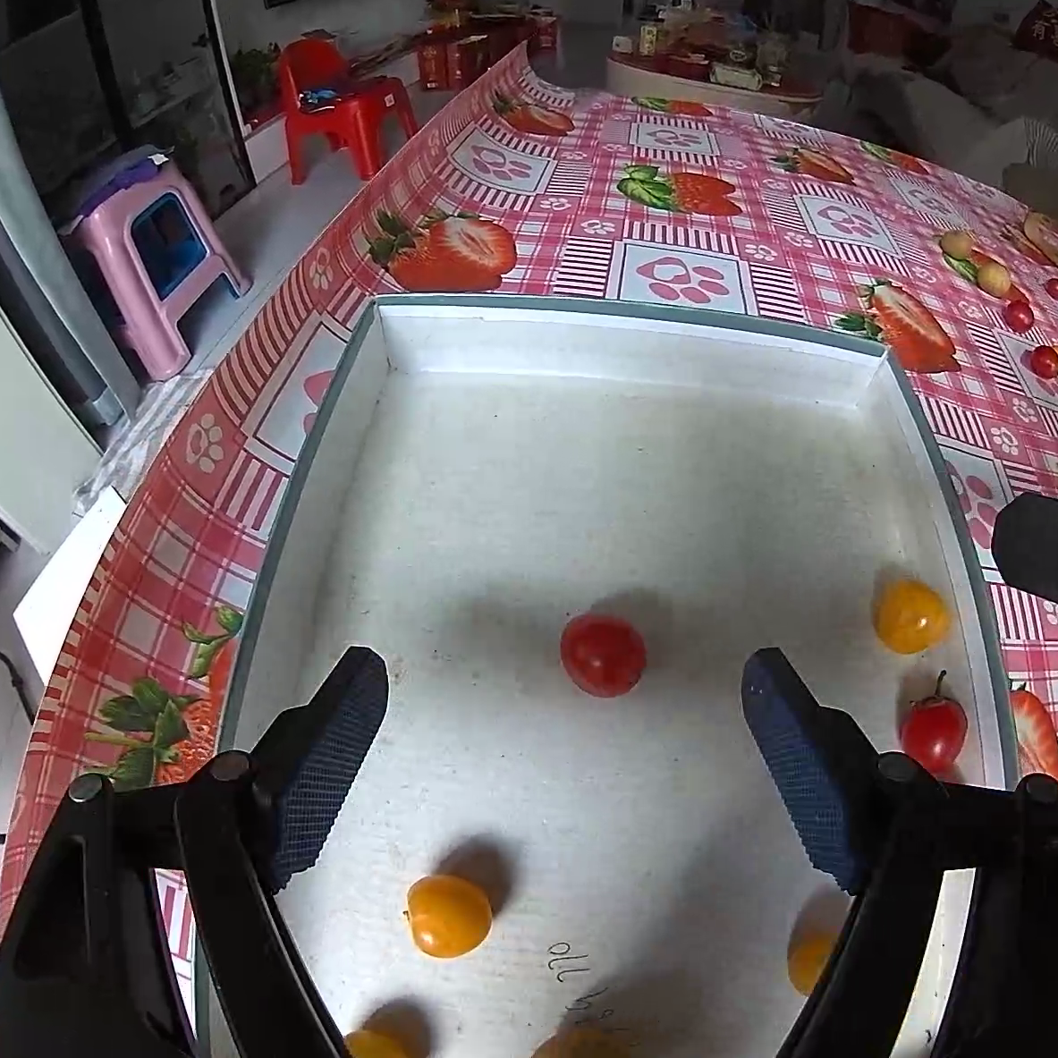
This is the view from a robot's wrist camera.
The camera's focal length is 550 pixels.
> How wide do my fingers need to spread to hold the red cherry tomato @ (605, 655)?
Around 0.023 m, I'd say.
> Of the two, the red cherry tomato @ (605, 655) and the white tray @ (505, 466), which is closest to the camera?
The red cherry tomato, by the look of it.
